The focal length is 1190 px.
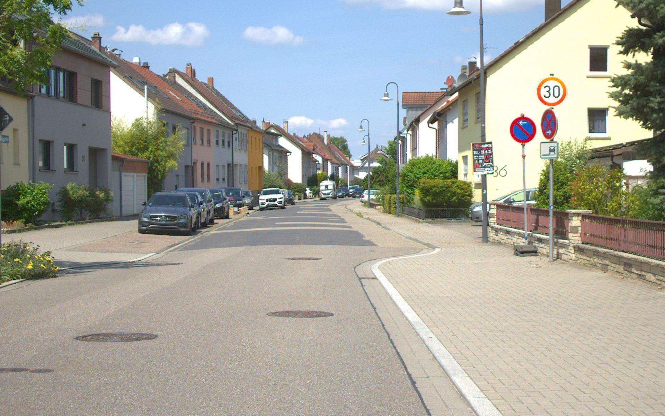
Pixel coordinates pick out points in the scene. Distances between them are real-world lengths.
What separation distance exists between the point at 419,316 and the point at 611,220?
7.67m

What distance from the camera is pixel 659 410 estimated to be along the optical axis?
26.3 feet

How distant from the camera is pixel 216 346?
11.4m

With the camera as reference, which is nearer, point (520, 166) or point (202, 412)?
point (202, 412)

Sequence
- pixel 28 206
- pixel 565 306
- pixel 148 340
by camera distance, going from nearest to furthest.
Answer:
pixel 148 340 < pixel 565 306 < pixel 28 206

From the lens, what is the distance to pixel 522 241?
29.0 meters

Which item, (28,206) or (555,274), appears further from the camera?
(28,206)

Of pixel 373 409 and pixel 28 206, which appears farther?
pixel 28 206

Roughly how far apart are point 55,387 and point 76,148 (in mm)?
45489

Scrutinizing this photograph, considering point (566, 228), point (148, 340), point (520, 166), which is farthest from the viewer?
point (520, 166)

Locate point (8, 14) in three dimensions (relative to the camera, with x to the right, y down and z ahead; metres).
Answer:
(-5.94, -3.48, 21.95)

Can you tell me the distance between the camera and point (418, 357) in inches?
432

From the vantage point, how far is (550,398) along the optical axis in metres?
8.63

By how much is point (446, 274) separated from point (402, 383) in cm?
1148

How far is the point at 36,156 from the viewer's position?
4811 centimetres

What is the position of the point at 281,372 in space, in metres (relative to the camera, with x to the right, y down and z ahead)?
(-0.41, 1.41, 9.98)

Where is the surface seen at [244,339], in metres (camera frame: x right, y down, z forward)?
(-0.88, 1.38, 12.17)

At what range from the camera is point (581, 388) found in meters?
9.01

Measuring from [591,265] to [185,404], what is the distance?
47.4 feet

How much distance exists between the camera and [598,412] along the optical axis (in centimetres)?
806

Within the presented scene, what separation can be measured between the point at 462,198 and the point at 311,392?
43861 millimetres

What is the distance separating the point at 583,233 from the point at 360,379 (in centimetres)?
1344

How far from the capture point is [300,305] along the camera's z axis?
15.6 m
